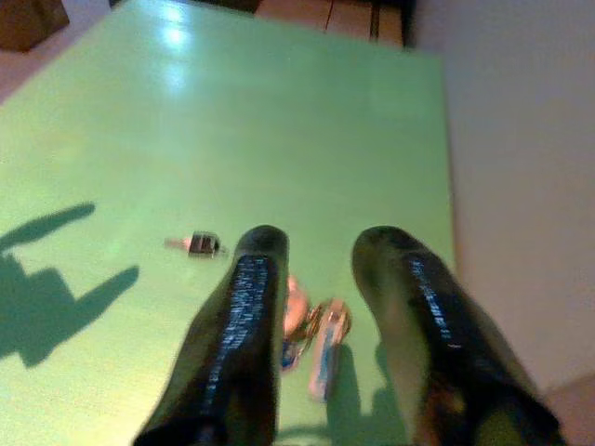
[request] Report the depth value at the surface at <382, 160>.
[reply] It's roughly 358 mm from the lens.
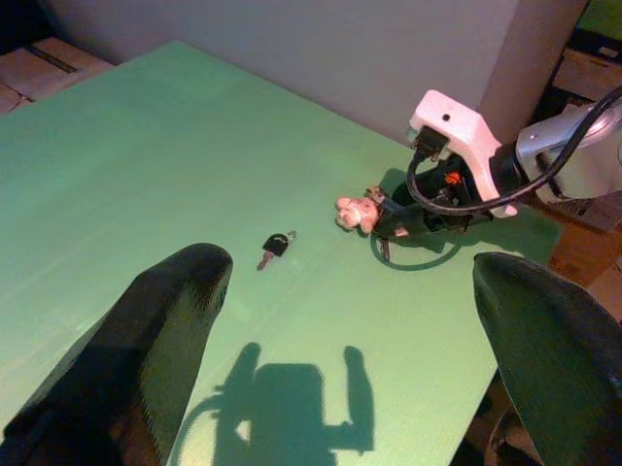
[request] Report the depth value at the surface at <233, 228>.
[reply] It's roughly 376 mm from the lens.
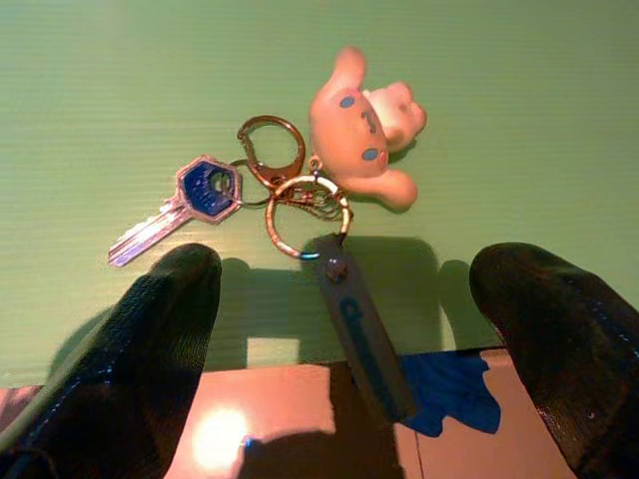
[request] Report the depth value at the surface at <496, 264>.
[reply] It's roughly 93 mm from the lens.
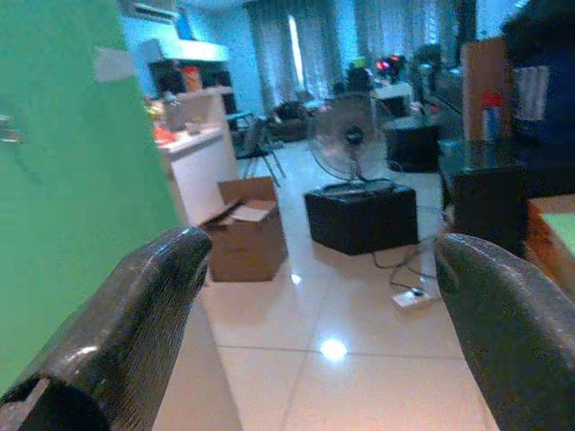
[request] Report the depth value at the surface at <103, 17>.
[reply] It's roughly 495 mm from the lens.
